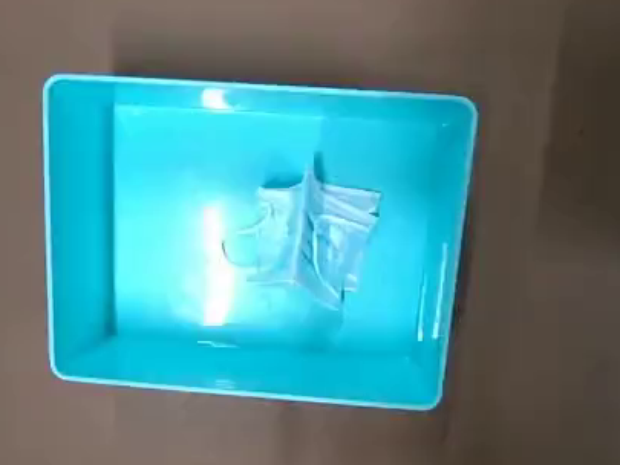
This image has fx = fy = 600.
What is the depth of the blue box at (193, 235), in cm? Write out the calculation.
Actual span ≈ 32.2 cm
Edge pixels: (46, 226), (462, 254)
Span in pixels = √((462 - 46)² + (254 - 226)²) = 417 px
Depth = focal length × actual span / span in pixels = 600 × 32.2 / 417 = 46.3 cm
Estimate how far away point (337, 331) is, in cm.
57.0
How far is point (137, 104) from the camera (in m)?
0.532
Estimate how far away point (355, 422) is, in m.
0.589
